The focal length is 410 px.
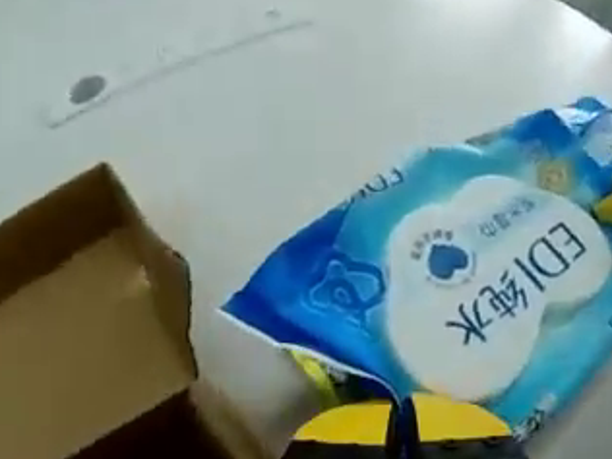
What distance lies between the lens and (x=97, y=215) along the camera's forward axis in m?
0.23

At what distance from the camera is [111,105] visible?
32.4 centimetres

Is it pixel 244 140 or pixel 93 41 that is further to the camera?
pixel 93 41

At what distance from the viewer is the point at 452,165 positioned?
164mm

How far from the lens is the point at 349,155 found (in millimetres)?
289

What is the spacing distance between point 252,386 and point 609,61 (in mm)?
568

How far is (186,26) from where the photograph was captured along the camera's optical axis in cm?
39.8

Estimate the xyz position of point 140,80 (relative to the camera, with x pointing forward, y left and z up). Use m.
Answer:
(0.343, 0.161, 0.133)

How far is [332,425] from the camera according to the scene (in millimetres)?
94

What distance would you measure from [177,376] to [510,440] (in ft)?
0.32

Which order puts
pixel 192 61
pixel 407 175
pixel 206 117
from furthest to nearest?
1. pixel 192 61
2. pixel 206 117
3. pixel 407 175

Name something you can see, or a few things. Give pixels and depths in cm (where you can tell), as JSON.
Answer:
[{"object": "open brown shoe box", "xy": [2, 374]}, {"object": "round white table", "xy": [314, 8], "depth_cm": 42.1}]

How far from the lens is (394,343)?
0.13 meters

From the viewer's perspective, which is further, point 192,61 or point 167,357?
point 192,61

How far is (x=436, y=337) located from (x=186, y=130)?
0.25 meters

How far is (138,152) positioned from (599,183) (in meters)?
0.30

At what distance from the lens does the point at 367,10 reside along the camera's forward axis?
0.42 meters

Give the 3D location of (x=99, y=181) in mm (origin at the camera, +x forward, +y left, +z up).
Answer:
(222, 126, 27)
